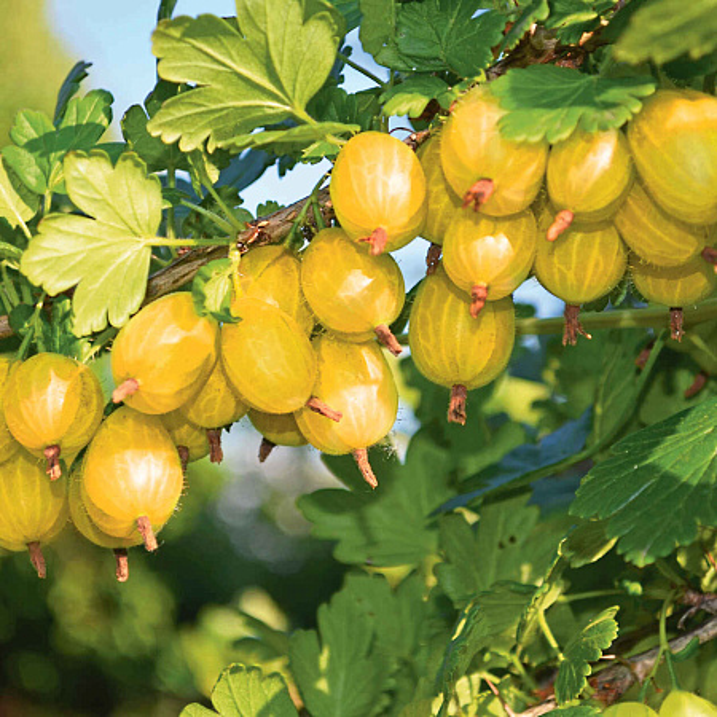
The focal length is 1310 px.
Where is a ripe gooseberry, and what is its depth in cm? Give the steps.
Position in the image: (458, 340)
Endpoints: (438, 266), (464, 423)
Size in pixels = √((464 − 438)² + (423 − 266)²) = 159 px
True size ≈ 2.7 cm
Depth = focal length × true size ÷ size in pixels = 1310 × 2.7 ÷ 159 = 22.2 cm
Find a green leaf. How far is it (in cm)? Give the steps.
Position in the image: (99, 239)
Endpoints: (78, 333), (123, 155)
Size in pixels = √((123 − 78)² + (333 − 155)²) = 184 px
True size ≈ 3.1 cm
Depth = focal length × true size ÷ size in pixels = 1310 × 3.1 ÷ 184 = 22.1 cm
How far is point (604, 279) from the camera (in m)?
0.215
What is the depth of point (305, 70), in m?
0.216
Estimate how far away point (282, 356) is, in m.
0.215
